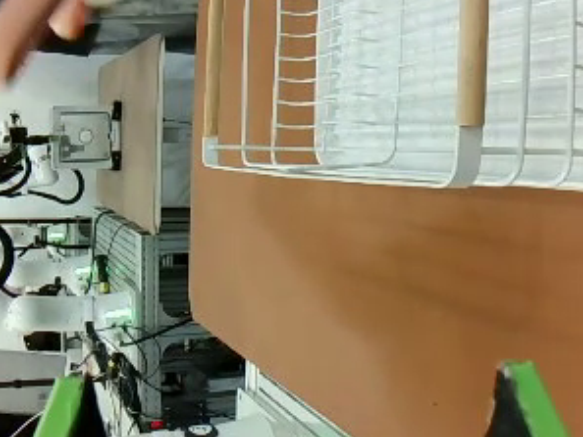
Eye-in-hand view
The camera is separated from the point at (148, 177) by 2.18m.
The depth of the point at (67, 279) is 2.91m.
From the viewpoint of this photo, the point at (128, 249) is 2.27m away.
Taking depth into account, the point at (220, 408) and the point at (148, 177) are 0.78m apart.
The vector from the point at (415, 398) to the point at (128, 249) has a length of 1.77m.
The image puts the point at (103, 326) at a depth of 2.13m.
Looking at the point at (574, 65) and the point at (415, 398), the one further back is the point at (415, 398).
